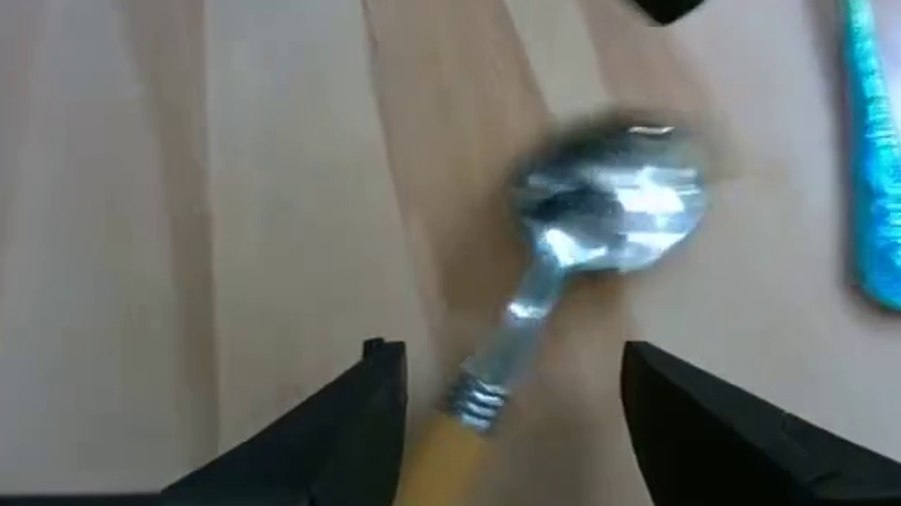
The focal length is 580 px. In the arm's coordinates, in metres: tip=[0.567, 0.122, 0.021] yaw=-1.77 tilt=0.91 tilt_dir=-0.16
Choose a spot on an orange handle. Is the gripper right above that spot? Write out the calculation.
Orange handle: pixel (437, 465)
Going straight down, the gripper lands at: (527, 392)
Error right in the picture ≈ -0.017 m
Error up in the picture ≈ -0.015 m
Picture right, in the arm's axes = (cos(yaw), sin(yaw)) = (cos(-1.77), sin(-1.77)) = (-0.198, -0.980)
Picture up, in the arm's axes = (-sin(yaw), cos(yaw)) = (0.980, -0.198)
Move = error right × picture right + error up × picture up = -0.017 × (-0.198, -0.980) + (-0.015) × (0.980, -0.198) = (-0.011, 0.020) m
Target = tip + move = (0.567, 0.122) + (-0.011, 0.020) = (0.556, 0.142) m
Distance to move = √((-0.011)² + 0.020²) = 0.023 m
Lined up (within 0.02 m)? 0.023 ≥ 0.02, so no
